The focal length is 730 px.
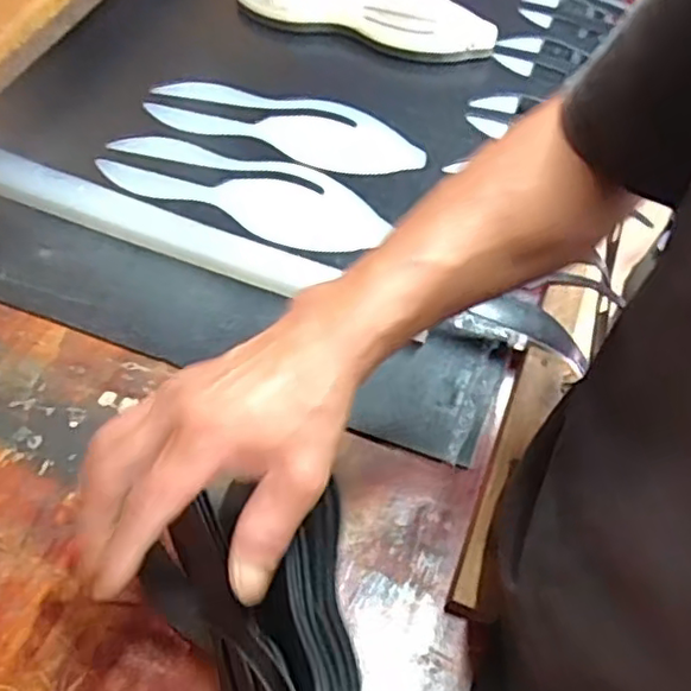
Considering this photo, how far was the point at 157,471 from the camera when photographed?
1.093 ft

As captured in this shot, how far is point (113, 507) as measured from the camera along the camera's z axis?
35.0 centimetres

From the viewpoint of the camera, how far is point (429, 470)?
55.6cm

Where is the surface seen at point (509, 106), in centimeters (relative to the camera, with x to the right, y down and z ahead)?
(17.4, -25.3, 76.9)

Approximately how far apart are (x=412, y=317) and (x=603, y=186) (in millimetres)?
132

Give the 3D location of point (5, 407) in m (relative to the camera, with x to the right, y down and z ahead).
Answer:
(-0.264, 0.048, 0.564)

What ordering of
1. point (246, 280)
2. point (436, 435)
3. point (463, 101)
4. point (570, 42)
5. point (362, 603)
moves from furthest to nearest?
point (570, 42), point (463, 101), point (246, 280), point (436, 435), point (362, 603)

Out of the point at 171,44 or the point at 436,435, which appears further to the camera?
the point at 171,44

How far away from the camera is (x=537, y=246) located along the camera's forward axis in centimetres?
40.4

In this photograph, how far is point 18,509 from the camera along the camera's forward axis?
516mm

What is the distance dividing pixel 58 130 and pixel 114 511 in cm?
44.8

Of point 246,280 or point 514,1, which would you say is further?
point 514,1

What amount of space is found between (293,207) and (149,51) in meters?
0.26

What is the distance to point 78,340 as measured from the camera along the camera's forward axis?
60.1cm

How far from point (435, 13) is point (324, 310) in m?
0.57

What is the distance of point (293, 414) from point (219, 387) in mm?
38

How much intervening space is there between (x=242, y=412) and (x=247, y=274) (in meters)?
0.31

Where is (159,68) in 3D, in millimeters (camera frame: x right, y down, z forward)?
(-194, -290, 762)

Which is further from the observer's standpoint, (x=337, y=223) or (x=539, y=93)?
(x=539, y=93)

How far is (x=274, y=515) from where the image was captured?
347mm

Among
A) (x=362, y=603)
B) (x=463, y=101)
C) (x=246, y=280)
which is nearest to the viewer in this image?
(x=362, y=603)

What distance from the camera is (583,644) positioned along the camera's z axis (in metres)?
0.34

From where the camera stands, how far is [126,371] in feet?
1.93
